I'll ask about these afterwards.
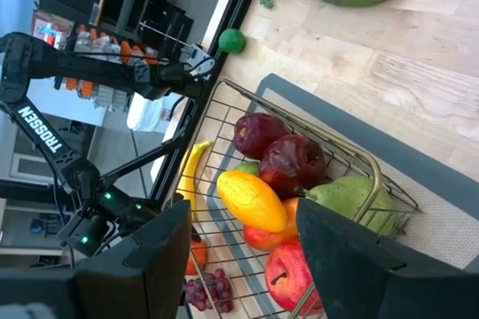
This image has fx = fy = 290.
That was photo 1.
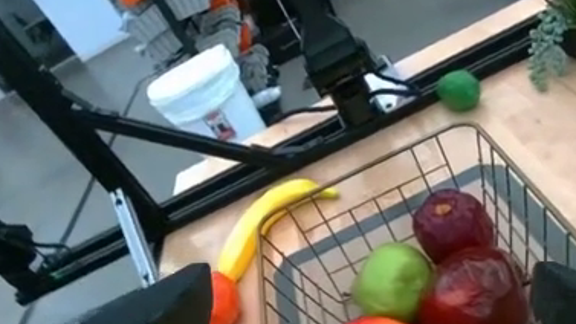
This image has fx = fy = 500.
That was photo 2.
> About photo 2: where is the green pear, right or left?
right
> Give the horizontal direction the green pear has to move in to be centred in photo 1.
left
